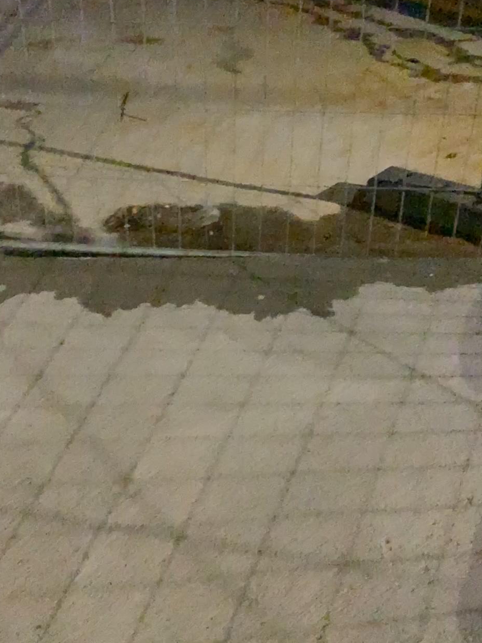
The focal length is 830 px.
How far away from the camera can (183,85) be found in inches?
116

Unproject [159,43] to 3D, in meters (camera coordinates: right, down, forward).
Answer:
(-0.29, -0.97, 2.87)

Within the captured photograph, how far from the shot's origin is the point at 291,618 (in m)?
1.71

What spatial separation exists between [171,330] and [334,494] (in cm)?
92

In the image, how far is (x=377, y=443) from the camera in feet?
7.21

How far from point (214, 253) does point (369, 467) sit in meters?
1.36

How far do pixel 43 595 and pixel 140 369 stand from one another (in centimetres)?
87

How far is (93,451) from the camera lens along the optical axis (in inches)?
86.8

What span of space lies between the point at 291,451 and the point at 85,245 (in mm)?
1501

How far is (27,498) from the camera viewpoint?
6.75 ft

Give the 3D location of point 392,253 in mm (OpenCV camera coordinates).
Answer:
(594, -268, 3222)

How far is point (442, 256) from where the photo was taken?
3176 millimetres

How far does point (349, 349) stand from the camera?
260 cm

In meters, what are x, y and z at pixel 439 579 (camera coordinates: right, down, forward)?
(0.43, 0.55, 1.79)

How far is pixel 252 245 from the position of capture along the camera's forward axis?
3318mm

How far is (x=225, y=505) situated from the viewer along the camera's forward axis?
202cm

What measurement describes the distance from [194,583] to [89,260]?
66.3 inches
